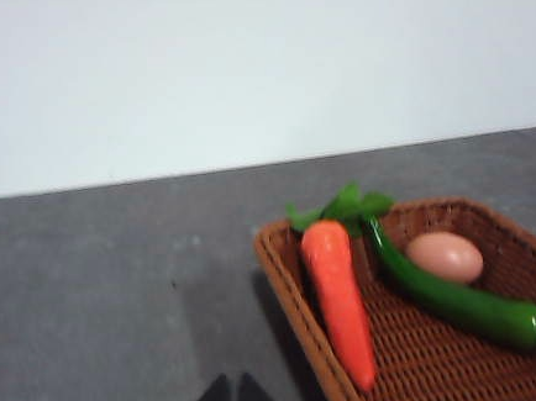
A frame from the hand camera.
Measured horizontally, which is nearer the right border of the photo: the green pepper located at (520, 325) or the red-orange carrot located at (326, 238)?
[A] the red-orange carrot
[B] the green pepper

[B] the green pepper

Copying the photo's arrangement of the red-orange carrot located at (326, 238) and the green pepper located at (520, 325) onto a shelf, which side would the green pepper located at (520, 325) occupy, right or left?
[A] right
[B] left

[A] right

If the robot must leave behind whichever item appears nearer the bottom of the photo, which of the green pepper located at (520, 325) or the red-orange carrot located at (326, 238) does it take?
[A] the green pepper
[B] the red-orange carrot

[B] the red-orange carrot

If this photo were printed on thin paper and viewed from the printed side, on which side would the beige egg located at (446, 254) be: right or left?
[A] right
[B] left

[A] right

